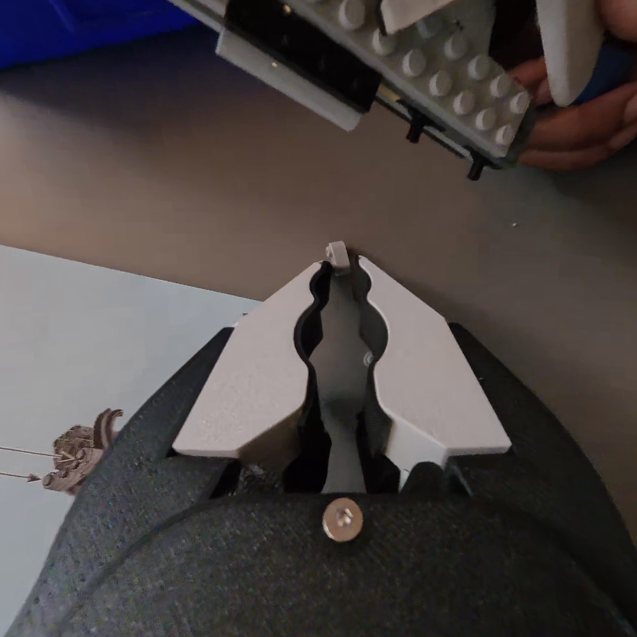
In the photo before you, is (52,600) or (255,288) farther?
(255,288)

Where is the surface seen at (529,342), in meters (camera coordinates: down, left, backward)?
(0.011, -0.107, -0.159)

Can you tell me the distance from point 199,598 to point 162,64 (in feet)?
0.685

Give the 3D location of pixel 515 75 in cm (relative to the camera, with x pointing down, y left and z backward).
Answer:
(-9.7, -7.8, -11.9)

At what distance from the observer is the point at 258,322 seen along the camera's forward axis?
9.9 cm

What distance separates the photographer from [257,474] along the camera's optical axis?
62 mm

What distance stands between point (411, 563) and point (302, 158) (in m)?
0.164

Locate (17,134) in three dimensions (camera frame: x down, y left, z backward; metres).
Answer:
(-0.082, 0.132, -0.150)

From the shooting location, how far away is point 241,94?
16.3 cm

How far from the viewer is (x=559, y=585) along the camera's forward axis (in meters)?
0.044

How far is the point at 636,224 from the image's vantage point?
0.573 feet

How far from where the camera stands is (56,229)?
147 mm

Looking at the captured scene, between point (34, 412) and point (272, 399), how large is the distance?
11.5cm

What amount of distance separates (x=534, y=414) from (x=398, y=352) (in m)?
0.033

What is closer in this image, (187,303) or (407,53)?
(407,53)

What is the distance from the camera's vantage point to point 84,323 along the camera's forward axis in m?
0.142

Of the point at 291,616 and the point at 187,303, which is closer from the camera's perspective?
the point at 291,616

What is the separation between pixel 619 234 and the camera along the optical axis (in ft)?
0.567

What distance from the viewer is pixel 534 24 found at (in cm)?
11.6

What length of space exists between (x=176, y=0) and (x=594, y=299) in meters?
0.210

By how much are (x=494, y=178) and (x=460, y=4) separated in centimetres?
10.3
